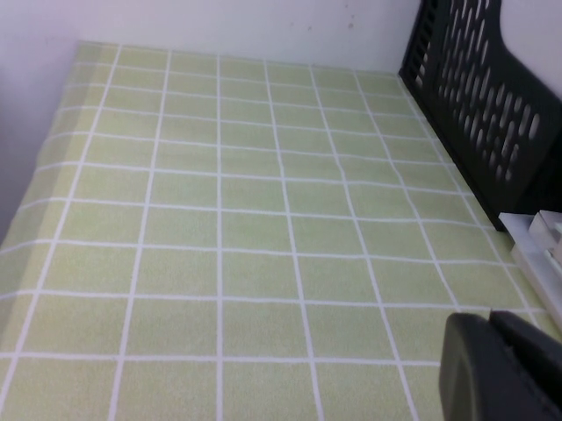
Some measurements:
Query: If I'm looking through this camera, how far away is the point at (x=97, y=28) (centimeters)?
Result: About 55.4 centimeters.
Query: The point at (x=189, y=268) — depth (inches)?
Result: Approximately 13.0 inches.
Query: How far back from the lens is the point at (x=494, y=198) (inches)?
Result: Approximately 16.2 inches.
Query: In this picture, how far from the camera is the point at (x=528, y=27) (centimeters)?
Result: It's about 38.1 centimeters away.
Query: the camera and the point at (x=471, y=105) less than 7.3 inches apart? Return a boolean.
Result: False
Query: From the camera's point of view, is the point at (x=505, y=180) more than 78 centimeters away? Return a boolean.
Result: False
